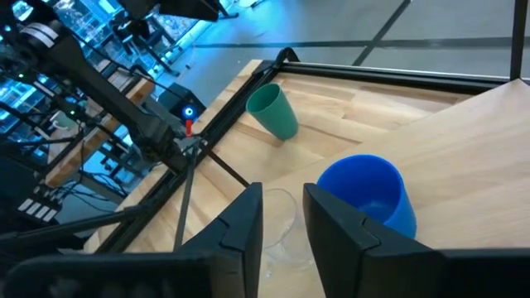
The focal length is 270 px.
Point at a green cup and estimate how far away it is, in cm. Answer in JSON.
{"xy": [269, 108], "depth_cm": 49.2}
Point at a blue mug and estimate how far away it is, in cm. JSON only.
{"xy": [363, 180], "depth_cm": 29.4}
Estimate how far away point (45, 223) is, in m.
1.506
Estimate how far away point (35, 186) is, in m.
1.500
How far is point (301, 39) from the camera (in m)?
2.655
